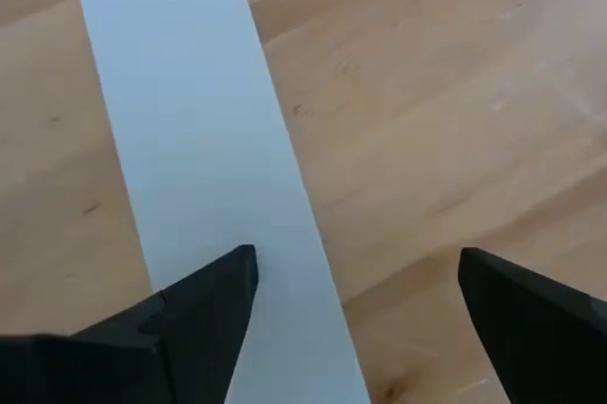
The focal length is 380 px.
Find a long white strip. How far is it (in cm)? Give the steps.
Location: (203, 141)
Edges: (136, 219), (298, 169)
Apparent span = sqrt((298 - 136)^2 + (219 - 169)^2) = 170 px
Real span ≈ 5.1 cm
Distance = focal length * real span / apparent span = 380 * 5.1 / 170 = 11.4 cm
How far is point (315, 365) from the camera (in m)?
0.114
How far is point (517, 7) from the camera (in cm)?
13.1
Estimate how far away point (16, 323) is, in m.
0.106
